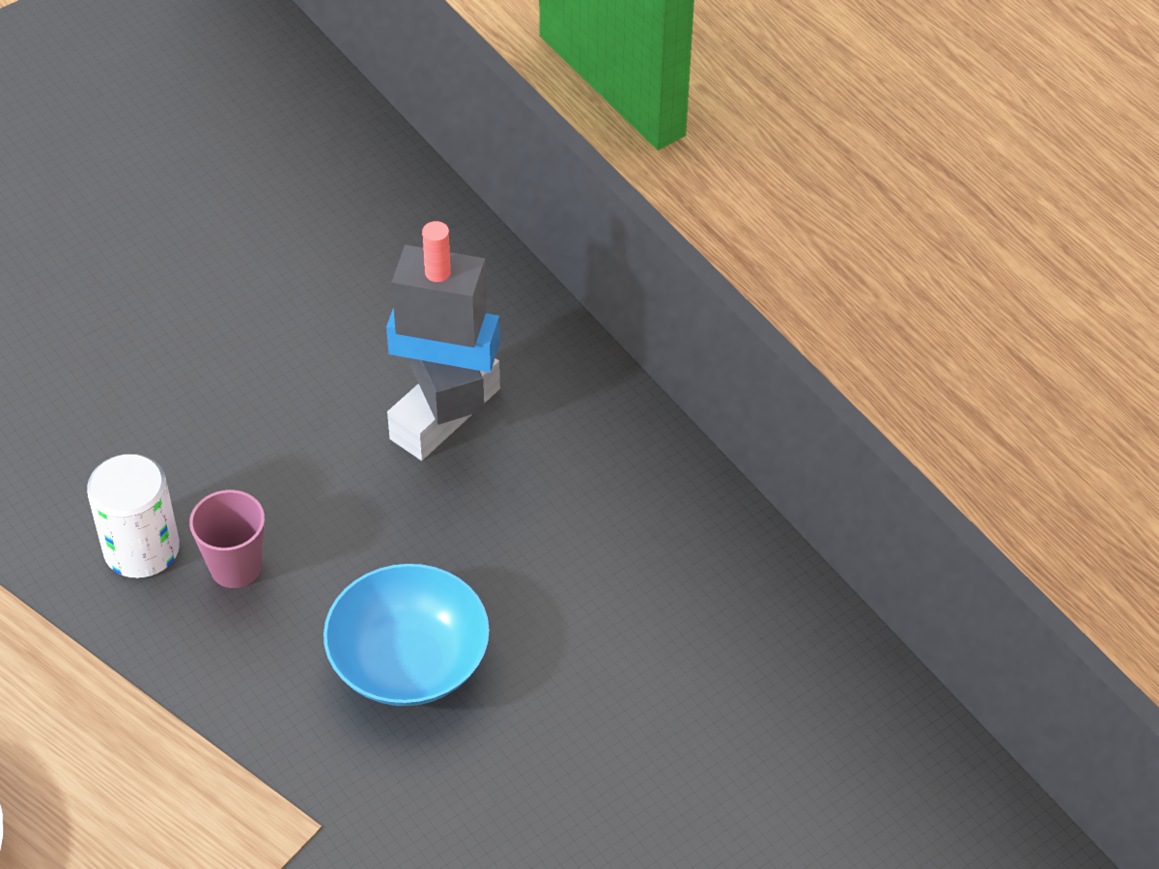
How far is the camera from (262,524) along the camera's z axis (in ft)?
7.381

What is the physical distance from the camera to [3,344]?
97.88 inches

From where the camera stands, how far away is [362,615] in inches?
88.93

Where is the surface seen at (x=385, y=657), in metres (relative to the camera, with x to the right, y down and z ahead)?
(-0.183, 0.211, 2.248)

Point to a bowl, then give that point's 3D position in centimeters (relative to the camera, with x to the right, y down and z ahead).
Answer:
[406,634], at (-16.5, 19.1, 226.4)

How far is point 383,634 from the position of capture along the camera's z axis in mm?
2263

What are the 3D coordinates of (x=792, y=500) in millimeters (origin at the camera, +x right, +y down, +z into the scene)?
(209, 65, 2325)

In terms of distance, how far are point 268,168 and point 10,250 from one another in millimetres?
296

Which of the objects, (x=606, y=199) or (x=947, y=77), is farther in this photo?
(x=947, y=77)

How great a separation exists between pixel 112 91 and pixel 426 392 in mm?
624

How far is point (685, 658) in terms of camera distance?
7.397 ft

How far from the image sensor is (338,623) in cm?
223.6

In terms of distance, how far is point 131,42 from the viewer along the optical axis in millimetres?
2769

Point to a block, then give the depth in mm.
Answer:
(439, 301), 2262 mm

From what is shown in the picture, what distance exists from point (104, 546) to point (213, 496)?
116 millimetres

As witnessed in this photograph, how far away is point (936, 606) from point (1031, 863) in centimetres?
24.5

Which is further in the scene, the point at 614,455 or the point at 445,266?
the point at 614,455

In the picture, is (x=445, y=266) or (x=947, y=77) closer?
(x=445, y=266)

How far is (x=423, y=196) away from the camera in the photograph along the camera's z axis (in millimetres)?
2621
